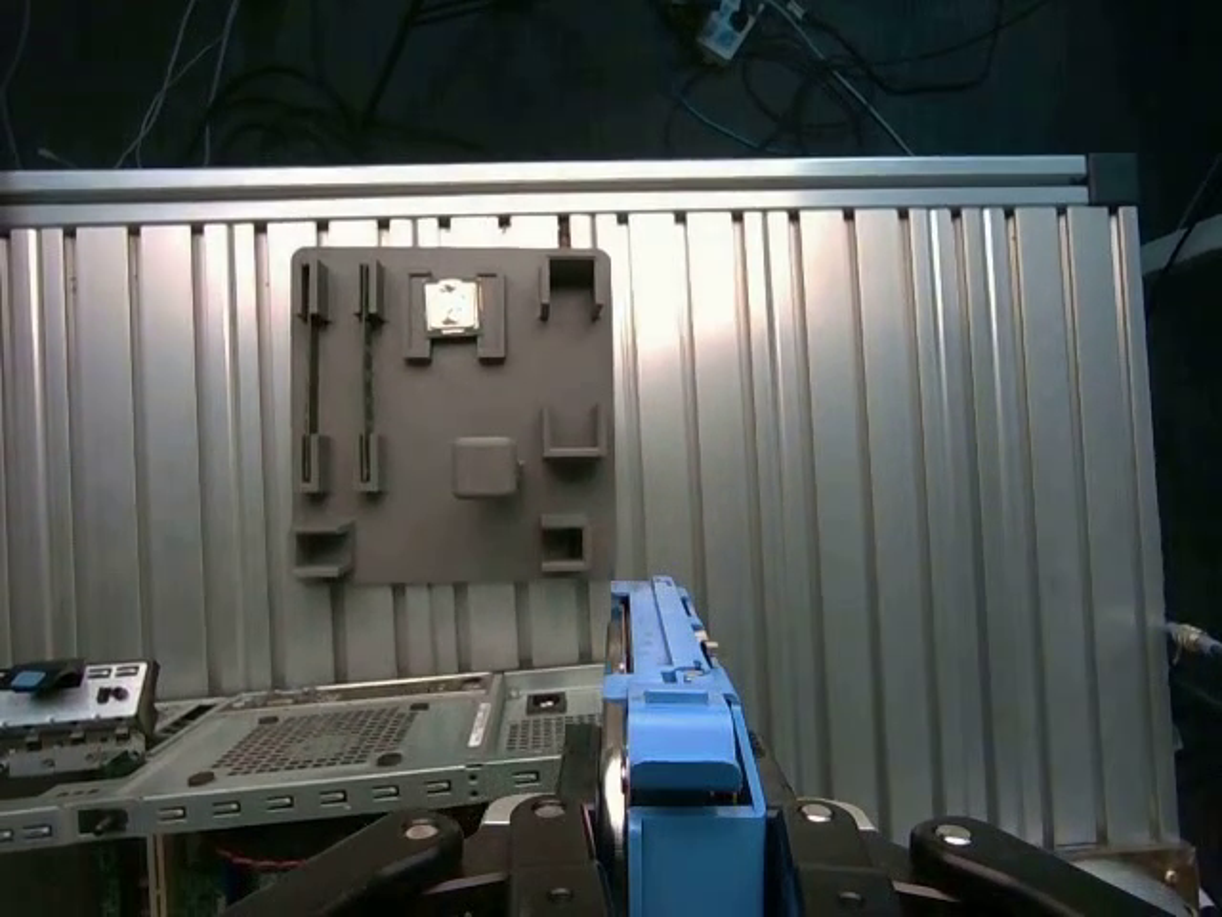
camera to the grey fixture plate at (x=449, y=413) distance pls
Give it in cm. Reply in plain English. Close to 48.8cm.
